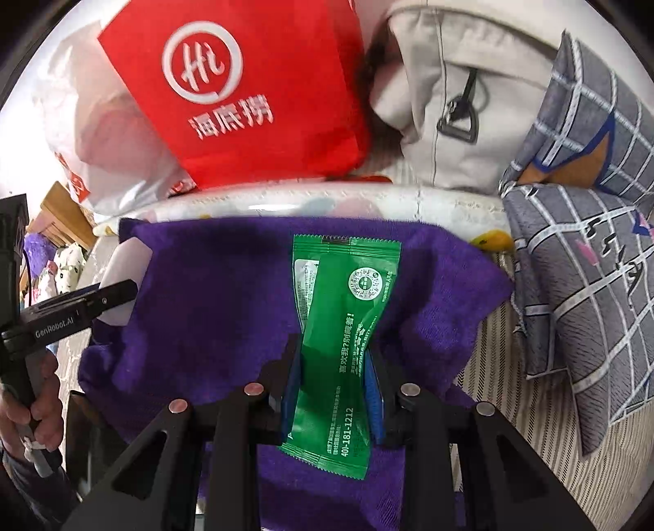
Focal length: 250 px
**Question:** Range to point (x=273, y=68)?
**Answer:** That's 14 centimetres.

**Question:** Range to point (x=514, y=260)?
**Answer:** That's 14 centimetres.

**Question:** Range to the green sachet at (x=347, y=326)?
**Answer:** That's 11 centimetres.

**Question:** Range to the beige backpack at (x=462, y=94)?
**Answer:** That's 13 centimetres.

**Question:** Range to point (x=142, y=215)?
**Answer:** That's 24 centimetres.

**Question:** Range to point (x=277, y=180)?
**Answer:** That's 25 centimetres.

